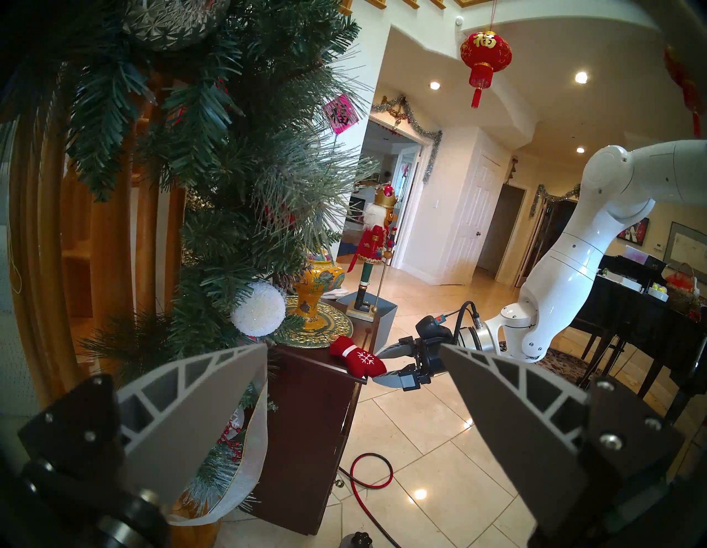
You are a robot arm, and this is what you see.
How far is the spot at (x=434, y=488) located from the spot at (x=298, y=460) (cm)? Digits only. 72
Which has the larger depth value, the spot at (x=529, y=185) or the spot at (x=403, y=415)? spot at (x=529, y=185)
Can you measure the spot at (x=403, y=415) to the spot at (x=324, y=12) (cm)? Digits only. 155
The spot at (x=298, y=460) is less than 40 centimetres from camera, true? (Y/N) N.
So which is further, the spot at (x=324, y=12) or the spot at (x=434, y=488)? spot at (x=434, y=488)
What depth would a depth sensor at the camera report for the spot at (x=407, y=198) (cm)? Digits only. 406
